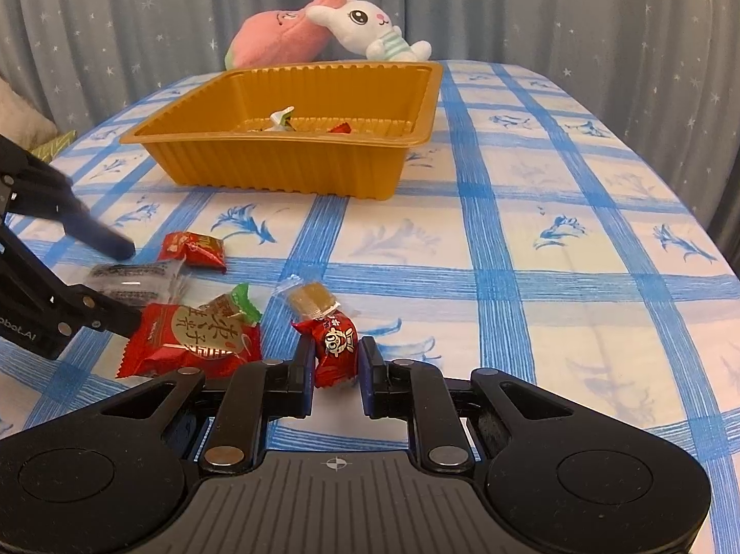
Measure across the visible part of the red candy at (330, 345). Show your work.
True span ≈ 2.5 cm
Endpoints: (320, 318), (343, 380)
Span in pixels = √((343 - 320)² + (380 - 318)²) = 66 px
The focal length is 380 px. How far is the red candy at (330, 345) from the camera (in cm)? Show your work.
Distance = focal length · true span / span in pixels = 380 · 2.5 / 66 = 14.4 cm
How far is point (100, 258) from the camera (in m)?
0.266
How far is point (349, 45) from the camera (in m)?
0.513
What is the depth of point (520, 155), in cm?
33.6
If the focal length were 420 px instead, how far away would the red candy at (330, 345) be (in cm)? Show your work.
Distance = focal length · true span / span in pixels = 420 · 2.5 / 66 = 15.9 cm
